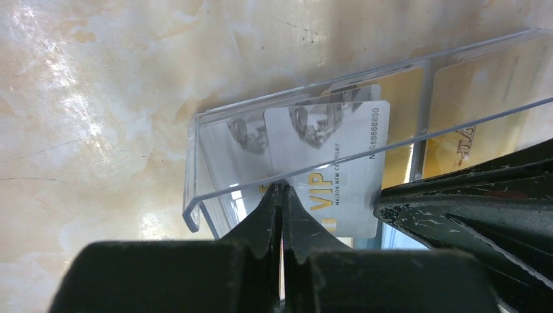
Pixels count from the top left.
Question: If the goal is to get the gold VIP card at [486, 85] nearer the photo's vertical midline, should I tap its right or left side?
Options: left | right
Answer: right

Question: From the camera, which is not to the left of the other, the white card at [317, 133] or the gold VIP card at [486, 85]?
Options: the white card | the gold VIP card
Answer: the gold VIP card

Question: If a scanner read this picture from top to bottom, which of the gold VIP card at [486, 85] or the white card at [317, 133] would get scanned last?
Options: the gold VIP card | the white card
Answer: the white card

